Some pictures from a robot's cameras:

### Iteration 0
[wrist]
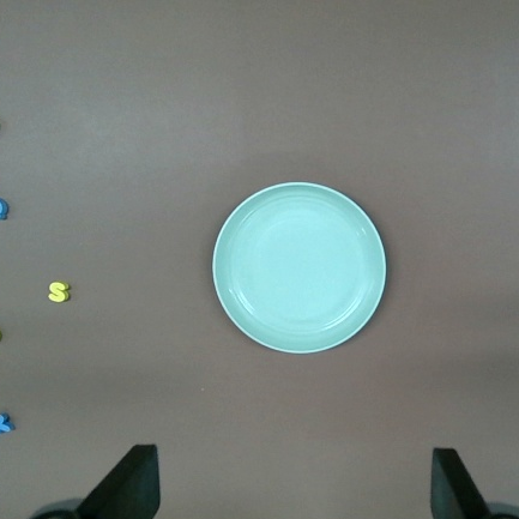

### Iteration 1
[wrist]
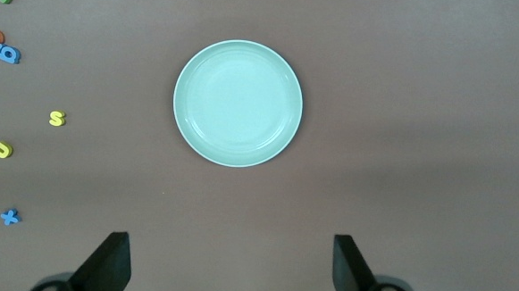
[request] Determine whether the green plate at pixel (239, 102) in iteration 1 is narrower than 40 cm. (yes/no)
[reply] yes
